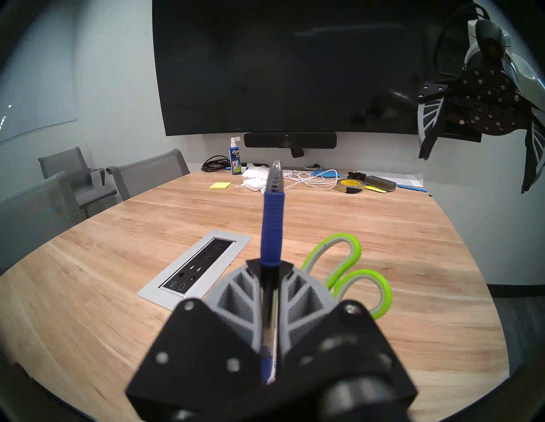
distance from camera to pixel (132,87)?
1.333 metres
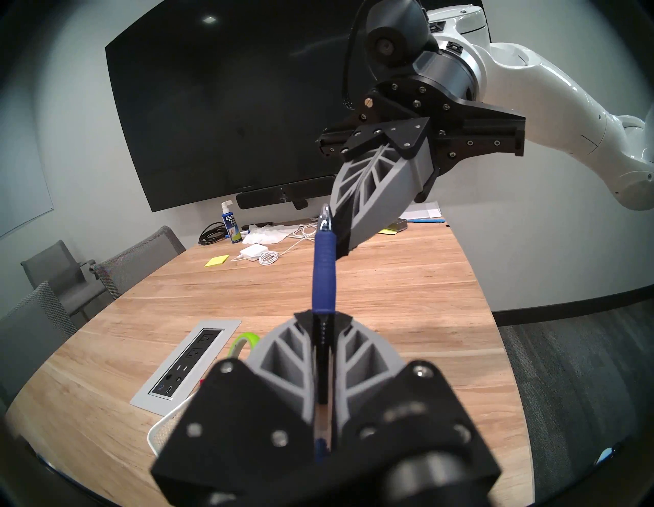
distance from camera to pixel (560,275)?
1.081 metres
